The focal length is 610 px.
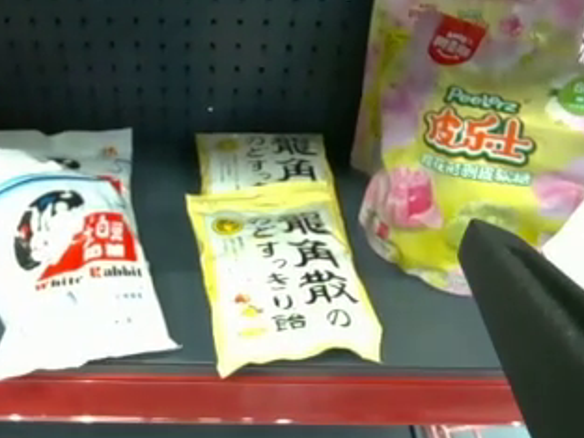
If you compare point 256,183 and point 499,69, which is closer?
point 499,69

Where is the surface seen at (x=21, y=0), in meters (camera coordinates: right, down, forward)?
(-0.242, -0.196, 0.530)

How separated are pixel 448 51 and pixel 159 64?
0.851ft

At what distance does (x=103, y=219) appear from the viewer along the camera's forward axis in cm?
46.4

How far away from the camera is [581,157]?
17.96 inches

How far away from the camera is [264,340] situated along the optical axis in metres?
0.447

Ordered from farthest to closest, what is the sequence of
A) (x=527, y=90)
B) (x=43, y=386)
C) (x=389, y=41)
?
(x=389, y=41)
(x=527, y=90)
(x=43, y=386)

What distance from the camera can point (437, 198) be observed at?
19.91 inches

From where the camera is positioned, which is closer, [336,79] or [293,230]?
[293,230]

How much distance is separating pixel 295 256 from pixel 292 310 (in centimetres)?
5.5

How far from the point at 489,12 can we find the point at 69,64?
0.373 meters

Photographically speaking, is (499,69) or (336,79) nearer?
(499,69)

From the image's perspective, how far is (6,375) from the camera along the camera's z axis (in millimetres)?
390

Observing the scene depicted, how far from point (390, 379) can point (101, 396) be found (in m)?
0.215

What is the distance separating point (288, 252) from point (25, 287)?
0.694 ft

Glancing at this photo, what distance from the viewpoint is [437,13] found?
0.501m

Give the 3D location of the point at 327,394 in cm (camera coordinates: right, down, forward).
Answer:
(2.5, 13.1, 45.9)

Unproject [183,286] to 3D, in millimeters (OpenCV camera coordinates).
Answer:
(-90, 56, 500)

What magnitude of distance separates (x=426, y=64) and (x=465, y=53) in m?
0.028

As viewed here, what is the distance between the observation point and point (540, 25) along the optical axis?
560mm

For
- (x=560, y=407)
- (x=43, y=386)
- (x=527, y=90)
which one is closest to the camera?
(x=560, y=407)

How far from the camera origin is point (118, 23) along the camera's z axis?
0.555 metres

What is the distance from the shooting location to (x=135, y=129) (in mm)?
629
